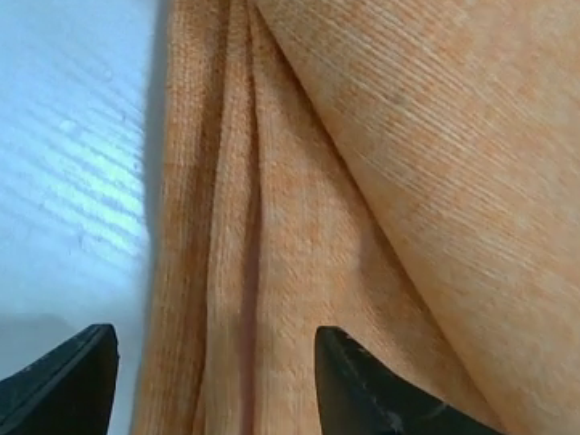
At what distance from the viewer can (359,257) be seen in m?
0.192

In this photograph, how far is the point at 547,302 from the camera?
0.189 metres

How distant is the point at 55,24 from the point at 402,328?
5.24 inches

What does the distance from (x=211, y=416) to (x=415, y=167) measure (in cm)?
8.6

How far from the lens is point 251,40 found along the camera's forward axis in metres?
0.177

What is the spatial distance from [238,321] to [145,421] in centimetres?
3.6

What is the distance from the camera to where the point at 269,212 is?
0.173m

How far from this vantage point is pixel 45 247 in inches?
6.15

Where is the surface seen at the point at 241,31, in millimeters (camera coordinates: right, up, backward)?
(-13, 50, -175)

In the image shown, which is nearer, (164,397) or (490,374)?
(164,397)

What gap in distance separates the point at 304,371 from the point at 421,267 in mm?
45

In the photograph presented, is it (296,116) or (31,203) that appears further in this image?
(296,116)

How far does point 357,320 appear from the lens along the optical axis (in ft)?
0.634

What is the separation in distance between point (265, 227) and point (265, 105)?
0.111 ft

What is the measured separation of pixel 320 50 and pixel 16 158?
0.081 metres

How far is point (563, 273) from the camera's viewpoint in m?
0.194

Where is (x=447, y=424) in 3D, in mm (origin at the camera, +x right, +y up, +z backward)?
(22, -29, -86)

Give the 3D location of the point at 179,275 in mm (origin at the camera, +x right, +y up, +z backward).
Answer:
(-29, -15, -165)

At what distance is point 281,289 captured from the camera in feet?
0.562

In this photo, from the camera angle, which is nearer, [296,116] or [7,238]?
[7,238]

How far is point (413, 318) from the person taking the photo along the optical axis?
20.2cm
